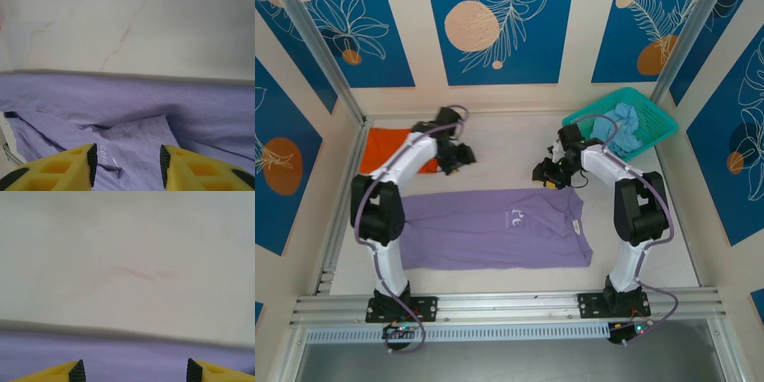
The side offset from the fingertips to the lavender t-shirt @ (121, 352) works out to 1.3 cm left.
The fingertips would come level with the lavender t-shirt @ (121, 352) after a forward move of 9.8 cm.
